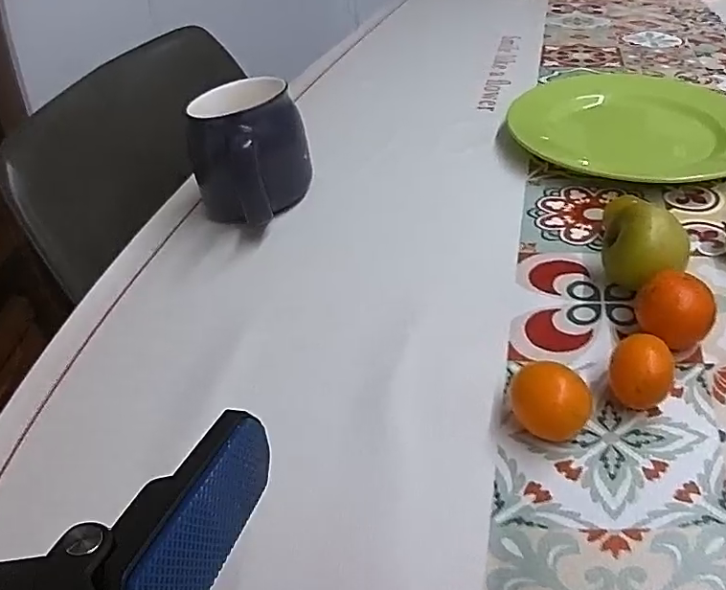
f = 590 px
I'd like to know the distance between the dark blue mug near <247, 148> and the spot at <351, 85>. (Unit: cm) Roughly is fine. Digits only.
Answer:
31
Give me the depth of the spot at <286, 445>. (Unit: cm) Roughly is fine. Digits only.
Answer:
27
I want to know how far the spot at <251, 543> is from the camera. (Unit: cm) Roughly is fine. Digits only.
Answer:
23
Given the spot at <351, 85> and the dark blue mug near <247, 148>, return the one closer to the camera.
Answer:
dark blue mug near <247, 148>
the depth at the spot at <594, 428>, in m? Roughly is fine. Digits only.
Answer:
0.24
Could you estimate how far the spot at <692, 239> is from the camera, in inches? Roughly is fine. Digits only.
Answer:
13
